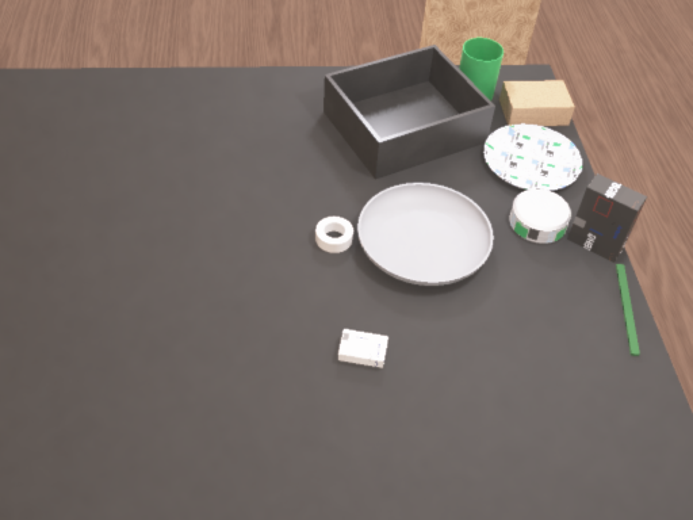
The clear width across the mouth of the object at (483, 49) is 7 cm.
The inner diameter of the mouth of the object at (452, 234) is 19 cm.
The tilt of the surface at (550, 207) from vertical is 90°.
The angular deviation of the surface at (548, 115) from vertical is 0°.
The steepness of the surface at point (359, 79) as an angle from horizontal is 90°.
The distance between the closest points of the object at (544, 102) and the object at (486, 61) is 1 cm.
